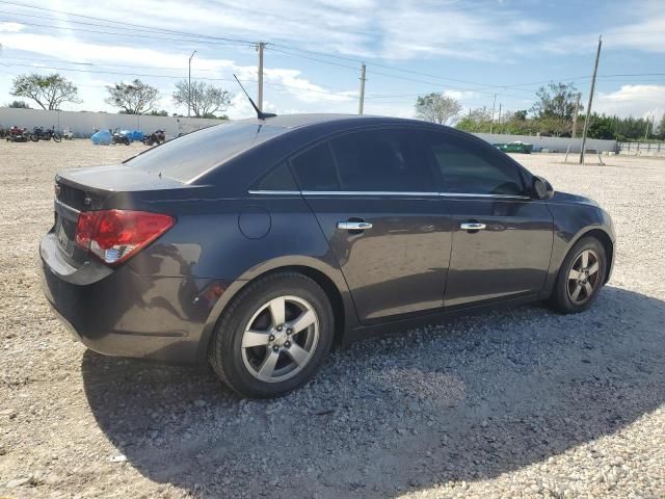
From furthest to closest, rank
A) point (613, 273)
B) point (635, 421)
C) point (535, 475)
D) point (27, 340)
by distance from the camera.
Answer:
point (613, 273) > point (27, 340) > point (635, 421) > point (535, 475)

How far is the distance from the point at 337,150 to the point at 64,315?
184 cm

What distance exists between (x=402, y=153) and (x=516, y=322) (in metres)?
1.90

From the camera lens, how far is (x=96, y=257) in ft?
8.85

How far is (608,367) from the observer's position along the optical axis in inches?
148

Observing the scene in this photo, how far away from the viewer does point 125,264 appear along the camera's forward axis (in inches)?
103

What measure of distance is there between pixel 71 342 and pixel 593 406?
348 cm

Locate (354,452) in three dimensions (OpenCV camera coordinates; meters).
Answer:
(0.11, 1.03, 2.68)

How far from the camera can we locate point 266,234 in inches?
114

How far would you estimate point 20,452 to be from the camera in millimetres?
2543

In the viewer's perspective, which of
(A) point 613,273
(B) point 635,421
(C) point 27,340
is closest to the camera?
(B) point 635,421

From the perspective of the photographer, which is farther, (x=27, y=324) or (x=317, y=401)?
(x=27, y=324)

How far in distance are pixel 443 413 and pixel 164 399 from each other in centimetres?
162

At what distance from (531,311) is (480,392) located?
175 centimetres

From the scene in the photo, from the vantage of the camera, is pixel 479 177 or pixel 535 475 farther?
pixel 479 177

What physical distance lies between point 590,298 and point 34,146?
125 feet

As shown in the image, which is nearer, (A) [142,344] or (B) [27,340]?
(A) [142,344]

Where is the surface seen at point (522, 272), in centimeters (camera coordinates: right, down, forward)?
(151, 19, 419)

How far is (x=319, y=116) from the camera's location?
12.2ft

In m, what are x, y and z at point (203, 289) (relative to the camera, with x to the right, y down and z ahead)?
(-0.67, 0.21, 2.74)

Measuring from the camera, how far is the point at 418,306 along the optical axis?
11.9 ft

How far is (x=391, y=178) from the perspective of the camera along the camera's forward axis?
3498 mm

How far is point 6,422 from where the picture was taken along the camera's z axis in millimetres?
2777
